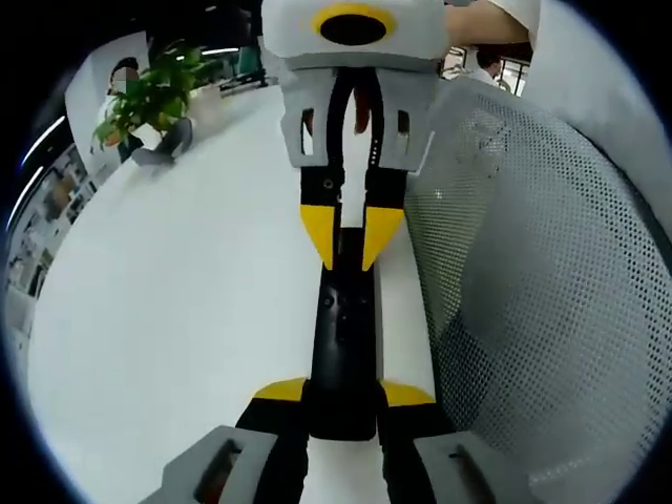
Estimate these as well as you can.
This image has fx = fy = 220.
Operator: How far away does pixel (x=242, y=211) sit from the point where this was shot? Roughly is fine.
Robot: 22cm.
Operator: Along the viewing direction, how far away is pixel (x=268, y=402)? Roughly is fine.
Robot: 8cm.
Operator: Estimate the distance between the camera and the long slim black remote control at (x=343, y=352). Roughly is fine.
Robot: 12cm.
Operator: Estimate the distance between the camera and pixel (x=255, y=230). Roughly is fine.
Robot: 20cm.
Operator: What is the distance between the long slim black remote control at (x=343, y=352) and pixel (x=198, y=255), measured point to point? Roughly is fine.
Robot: 17cm.
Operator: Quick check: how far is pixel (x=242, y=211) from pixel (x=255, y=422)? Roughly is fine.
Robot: 22cm.
